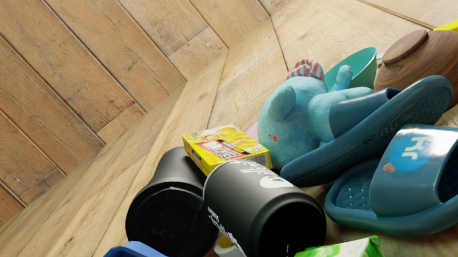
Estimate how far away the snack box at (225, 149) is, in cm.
72.0
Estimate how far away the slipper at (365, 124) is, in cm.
56.9
